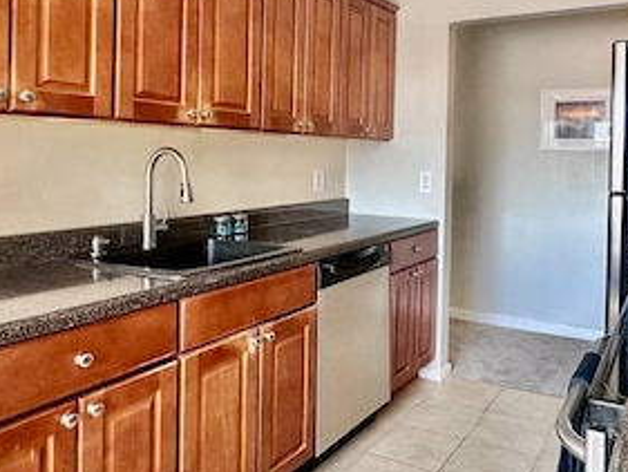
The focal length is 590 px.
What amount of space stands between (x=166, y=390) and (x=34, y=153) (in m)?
0.90

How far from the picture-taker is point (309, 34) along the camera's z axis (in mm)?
2581

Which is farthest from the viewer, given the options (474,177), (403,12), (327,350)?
(474,177)

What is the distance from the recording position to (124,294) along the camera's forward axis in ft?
5.25

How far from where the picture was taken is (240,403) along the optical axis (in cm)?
200

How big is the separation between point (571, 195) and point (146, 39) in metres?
3.10

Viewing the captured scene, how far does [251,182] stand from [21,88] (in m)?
1.41

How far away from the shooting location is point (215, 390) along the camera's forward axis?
6.24ft

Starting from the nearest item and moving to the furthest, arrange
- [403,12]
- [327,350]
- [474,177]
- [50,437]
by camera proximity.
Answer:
[50,437], [327,350], [403,12], [474,177]

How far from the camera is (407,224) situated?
302 cm

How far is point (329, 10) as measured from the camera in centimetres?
269

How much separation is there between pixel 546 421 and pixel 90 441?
211 cm

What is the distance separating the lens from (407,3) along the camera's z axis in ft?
10.5

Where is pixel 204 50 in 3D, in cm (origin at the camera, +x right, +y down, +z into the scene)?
(-38, -67, 207)

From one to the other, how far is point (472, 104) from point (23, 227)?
320 cm

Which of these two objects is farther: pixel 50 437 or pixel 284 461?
pixel 284 461

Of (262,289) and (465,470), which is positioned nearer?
(262,289)

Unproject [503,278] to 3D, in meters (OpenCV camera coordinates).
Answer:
(1.43, 0.29, 4.29)

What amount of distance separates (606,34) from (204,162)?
2.78 metres

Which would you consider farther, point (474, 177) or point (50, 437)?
point (474, 177)

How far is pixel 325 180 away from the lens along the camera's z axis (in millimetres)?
3384

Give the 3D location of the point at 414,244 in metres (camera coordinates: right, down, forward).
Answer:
(0.53, 0.03, 2.98)

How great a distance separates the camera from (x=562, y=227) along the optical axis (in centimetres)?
397
